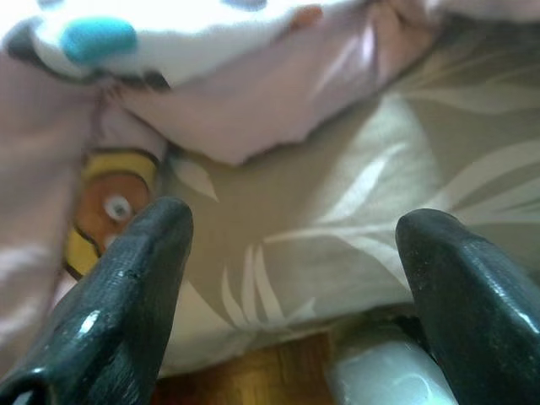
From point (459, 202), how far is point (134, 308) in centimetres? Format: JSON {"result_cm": 18.0}
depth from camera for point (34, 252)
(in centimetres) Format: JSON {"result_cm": 16.4}
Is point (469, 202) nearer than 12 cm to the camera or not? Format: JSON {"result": false}
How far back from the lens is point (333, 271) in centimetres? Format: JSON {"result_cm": 20.0}
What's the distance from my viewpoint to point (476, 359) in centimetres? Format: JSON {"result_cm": 6.6}
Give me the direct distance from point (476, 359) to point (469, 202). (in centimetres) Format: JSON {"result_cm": 14.1}
